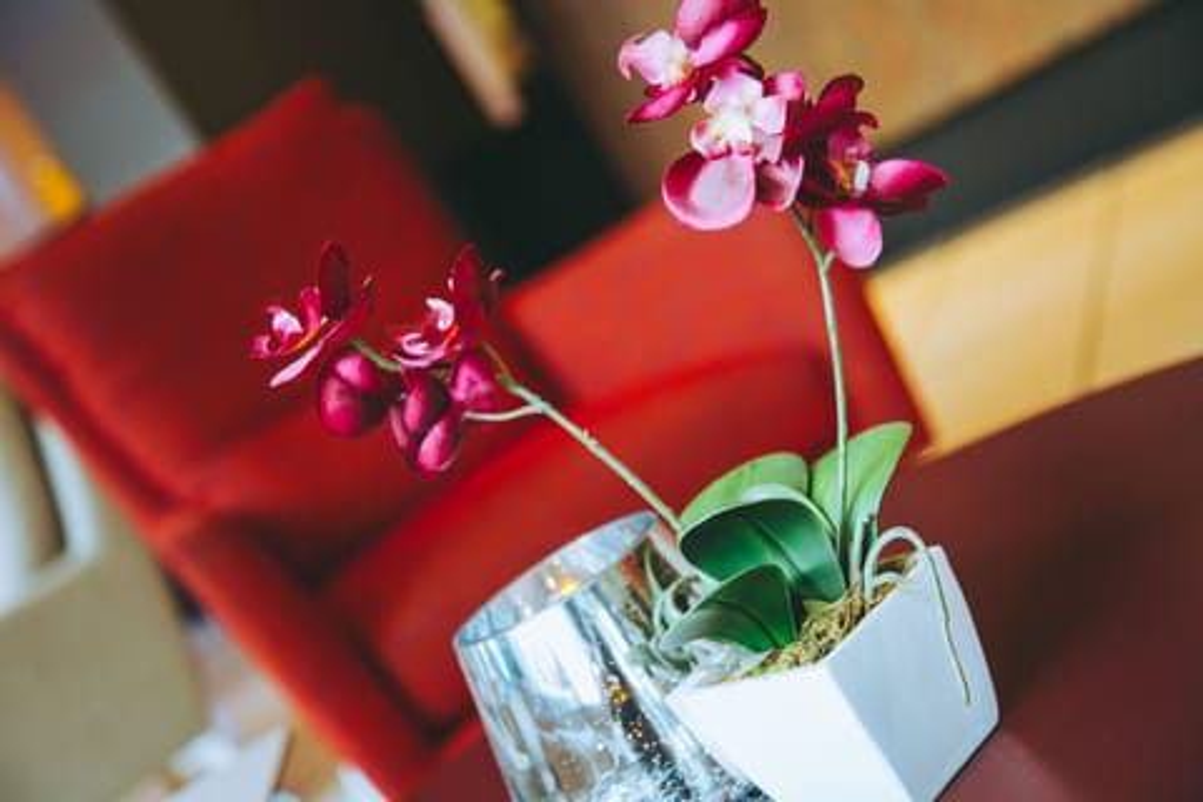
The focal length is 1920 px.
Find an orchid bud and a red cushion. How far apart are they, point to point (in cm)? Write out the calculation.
Orchid bud: at (427, 424), depth ≈ 92.3 cm
Red cushion: at (565, 505), depth ≈ 157.0 cm
Offset in the image plane ≈ 9.1 cm
Depth offset = 157.0 - 92.3 = 64.7 cm
Distance = sqrt(offset in the image plane^2 + depth offset^2) = sqrt(9.1^2 + 64.7^2) = 65.3 cm
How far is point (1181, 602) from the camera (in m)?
0.96
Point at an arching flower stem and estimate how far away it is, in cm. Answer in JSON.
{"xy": [835, 372], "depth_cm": 88.6}
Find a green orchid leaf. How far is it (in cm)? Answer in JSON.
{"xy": [770, 542], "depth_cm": 93.3}
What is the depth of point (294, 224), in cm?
194.0
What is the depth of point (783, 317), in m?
1.74
